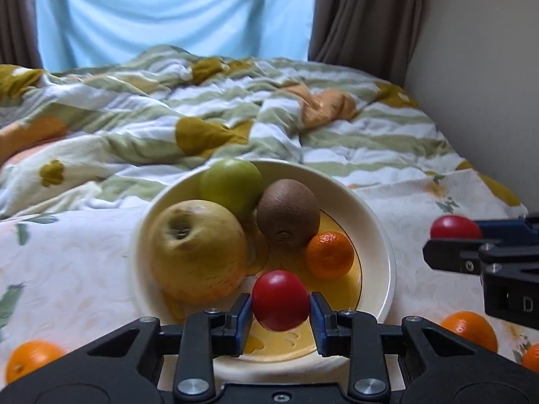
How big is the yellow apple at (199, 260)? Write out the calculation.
Real span ≈ 6.9 cm
Edge pixels: (194, 199), (203, 304)
Span in pixels = √((203 - 194)² + (304 - 199)²) = 105 px
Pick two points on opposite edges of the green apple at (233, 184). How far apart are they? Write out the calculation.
Real span ≈ 4.9 cm
Edge pixels: (206, 169), (259, 198)
Span in pixels = √((259 - 206)² + (198 - 169)²) = 60 px
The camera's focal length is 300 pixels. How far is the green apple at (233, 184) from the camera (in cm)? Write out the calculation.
Distance from the camera = focal length · real span / span in pixels = 300 · 4.9 / 60 = 24.5 cm
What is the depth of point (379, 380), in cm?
6.4
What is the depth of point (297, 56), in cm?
129.4
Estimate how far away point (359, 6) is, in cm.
95.4
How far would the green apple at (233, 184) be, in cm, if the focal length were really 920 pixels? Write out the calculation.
Distance from the camera = focal length · real span / span in pixels = 920 · 4.9 / 60 = 75.1 cm
